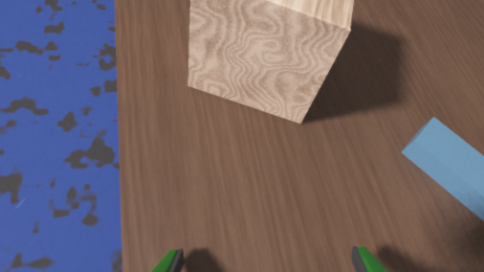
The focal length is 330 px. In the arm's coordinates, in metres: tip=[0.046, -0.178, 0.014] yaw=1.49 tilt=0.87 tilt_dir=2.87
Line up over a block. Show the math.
Block: pixel (473, 180)
Spot straight below the gripper: (260, 261)
Offset right in the picture ≈ 0.100 m
Offset up in the picture ≈ 0.038 m
Picture right, in the arm's axes = (cos(yaw), sin(yaw)) = (cos(1.49), sin(1.49)) = (0.081, 0.997)
Picture up, in the arm's axes = (-sin(yaw), cos(yaw)) = (-0.997, 0.081)
Move = offset right × picture right + offset up × picture up = 0.100 × (0.081, 0.997) + 0.038 × (-0.997, 0.081) = (-0.030, 0.103) m
New position = tip + move = (0.046, -0.178) + (-0.030, 0.103) = (0.016, -0.075) m
Length of the move = √((-0.030)² + 0.103²) = 0.107 m
Lined up before moving (within 0.02 m)? 0.107 ≥ 0.02, so no
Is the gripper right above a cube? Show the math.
Cube: pixel (270, 12)
Spot straight below the gripper: (260, 261)
Offset right in the picture ≈ -0.008 m (as if seen from straight overhead; perspective puts the point's pixel right of the landing spot)
Offset up in the picture ≈ 0.074 m
Picture right, in the arm's axes = (cos(yaw), sin(yaw)) = (cos(1.49), sin(1.49)) = (0.081, 0.997)
Picture up, in the arm's axes = (-sin(yaw), cos(yaw)) = (-0.997, 0.081)
Move = offset right × picture right + offset up × picture up = -0.008 × (0.081, 0.997) + 0.074 × (-0.997, 0.081) = (-0.074, -0.002) m
New position = tip + move = (0.046, -0.178) + (-0.074, -0.002) = (-0.028, -0.180) m
Length of the move = √((-0.074)² + (-0.002)²) = 0.074 m
Lined up (within 0.02 m)? 0.074 ≥ 0.02, so no
